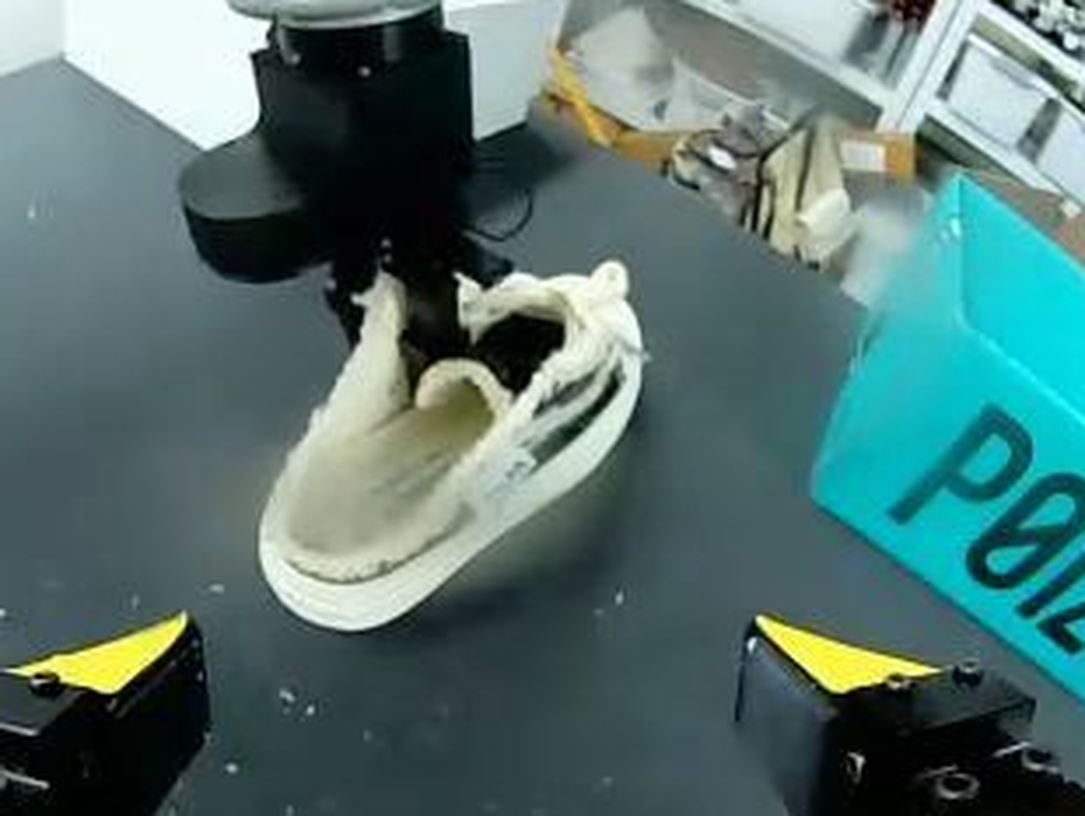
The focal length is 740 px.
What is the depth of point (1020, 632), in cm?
36.4
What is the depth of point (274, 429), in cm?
37.5
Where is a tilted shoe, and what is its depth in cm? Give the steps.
Location: (425, 471)
Opposite edges: (364, 319), (519, 527)
Size in the image = sqrt((519 - 364)^2 + (527 - 319)^2) = 259 px
Real size: about 11.7 cm
Depth = focal length * real size / size in the image = 740 * 11.7 / 259 = 33.4 cm
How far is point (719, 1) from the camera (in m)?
1.957
